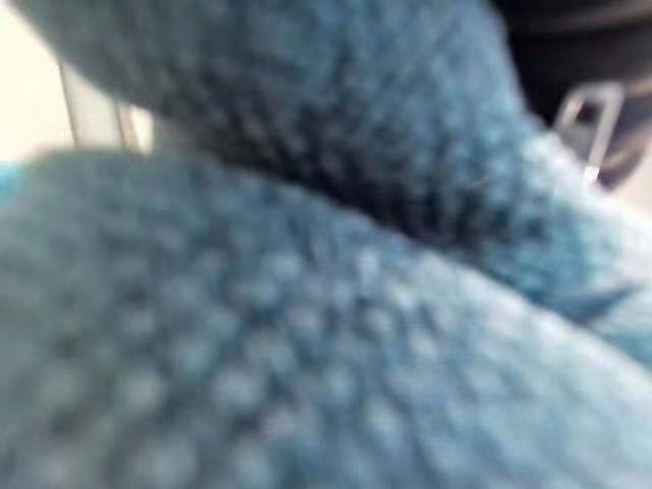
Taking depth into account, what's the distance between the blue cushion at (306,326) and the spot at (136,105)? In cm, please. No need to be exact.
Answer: 6
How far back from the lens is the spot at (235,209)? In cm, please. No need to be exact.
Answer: 6
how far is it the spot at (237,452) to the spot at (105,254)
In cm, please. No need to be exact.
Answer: 5
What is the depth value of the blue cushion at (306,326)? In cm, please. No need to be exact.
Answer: 5
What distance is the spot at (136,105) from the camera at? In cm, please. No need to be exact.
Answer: 6
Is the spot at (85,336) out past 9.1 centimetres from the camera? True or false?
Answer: False
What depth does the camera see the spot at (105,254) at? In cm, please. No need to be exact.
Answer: 6
